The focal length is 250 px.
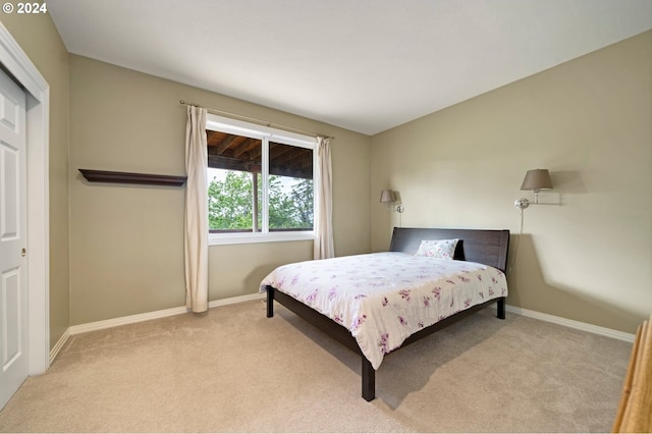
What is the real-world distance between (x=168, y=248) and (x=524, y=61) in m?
4.51

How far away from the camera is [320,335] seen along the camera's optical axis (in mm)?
2529

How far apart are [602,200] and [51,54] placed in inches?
205

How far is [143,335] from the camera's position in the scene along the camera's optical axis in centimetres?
252

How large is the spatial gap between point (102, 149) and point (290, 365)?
289cm

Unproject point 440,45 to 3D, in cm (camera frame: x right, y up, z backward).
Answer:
(111, 167, -247)

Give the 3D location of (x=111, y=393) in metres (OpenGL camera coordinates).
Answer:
(-1.43, -1.18, -1.70)

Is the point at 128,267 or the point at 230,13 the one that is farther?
the point at 128,267

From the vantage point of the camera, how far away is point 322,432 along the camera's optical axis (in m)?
1.40

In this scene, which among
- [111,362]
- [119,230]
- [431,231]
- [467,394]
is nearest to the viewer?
[467,394]

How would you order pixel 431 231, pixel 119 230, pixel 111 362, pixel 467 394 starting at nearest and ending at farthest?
pixel 467 394
pixel 111 362
pixel 119 230
pixel 431 231

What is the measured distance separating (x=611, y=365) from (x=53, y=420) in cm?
385

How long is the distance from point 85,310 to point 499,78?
17.3ft

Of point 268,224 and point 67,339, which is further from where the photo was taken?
point 268,224

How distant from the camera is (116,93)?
276 cm

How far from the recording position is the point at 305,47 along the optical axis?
2.49m

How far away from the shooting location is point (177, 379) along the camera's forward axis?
185 centimetres

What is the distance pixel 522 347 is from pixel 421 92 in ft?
10.1

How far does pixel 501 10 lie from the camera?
209cm

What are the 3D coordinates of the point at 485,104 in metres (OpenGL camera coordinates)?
(2.12, 1.50, -3.39)

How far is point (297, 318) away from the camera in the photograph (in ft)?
9.66

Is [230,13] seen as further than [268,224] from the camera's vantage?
No

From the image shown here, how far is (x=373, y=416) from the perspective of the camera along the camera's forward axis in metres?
1.52
